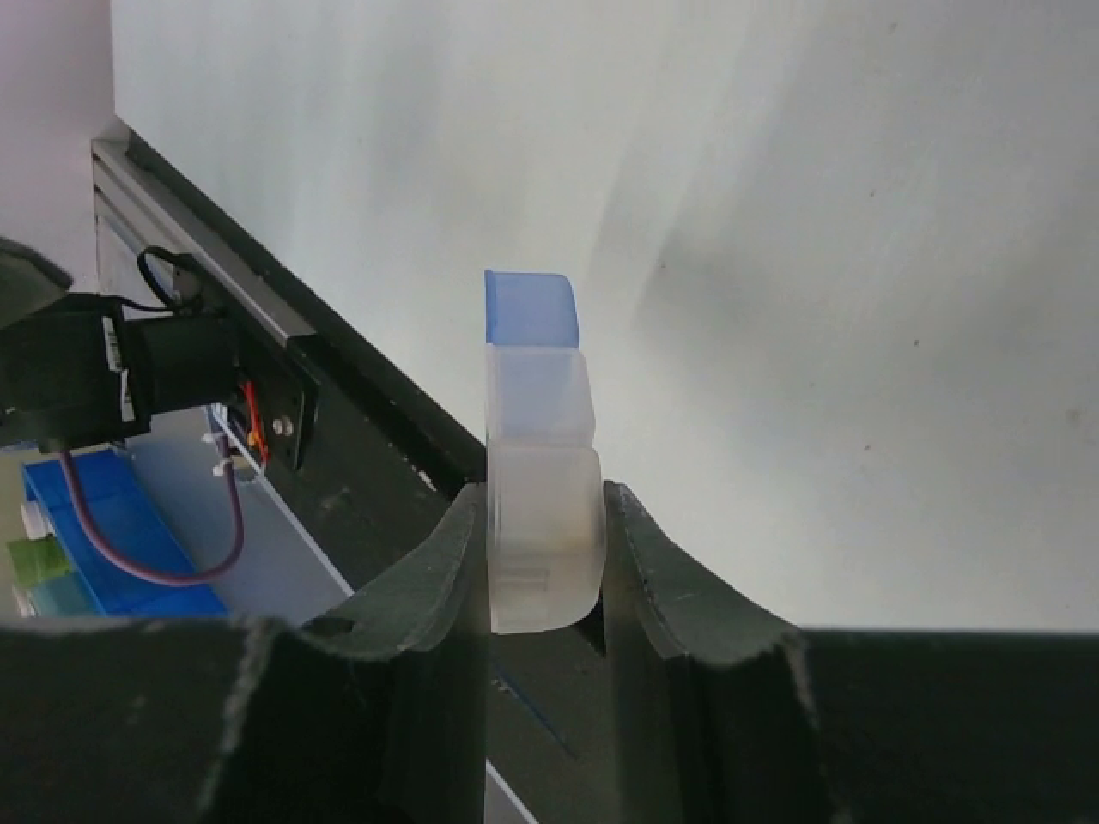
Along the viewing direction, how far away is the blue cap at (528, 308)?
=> about 16.7 centimetres
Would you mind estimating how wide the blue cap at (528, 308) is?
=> about 2.2 centimetres
